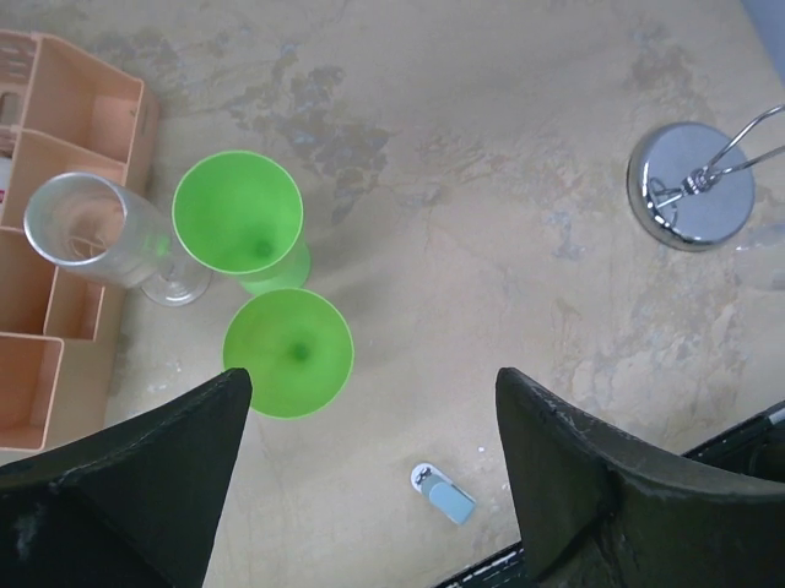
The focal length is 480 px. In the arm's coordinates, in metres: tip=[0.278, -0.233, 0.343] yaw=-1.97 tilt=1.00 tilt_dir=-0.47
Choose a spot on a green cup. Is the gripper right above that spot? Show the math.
Green cup: pixel (290, 337)
Going straight down, the gripper lands at: (348, 378)
Error right in the picture ≈ -0.049 m
Error up in the picture ≈ 0.032 m
Picture right, in the arm's axes = (cos(yaw), sin(yaw)) = (cos(-1.97), sin(-1.97)) = (-0.389, -0.921)
Picture up, in the arm's axes = (-sin(yaw), cos(yaw)) = (0.921, -0.389)
Move = error right * picture right + error up * picture up = -0.049 * (-0.389, -0.921) + 0.032 * (0.921, -0.389) = (0.049, 0.033) m
Target = tip + move = (0.278, -0.233) + (0.049, 0.033) = (0.327, -0.200) m
Distance to move = sqrt(0.049^2 + 0.033^2) = 0.059 m
Lined up (within 0.02 m)? 0.059 >= 0.02, so no
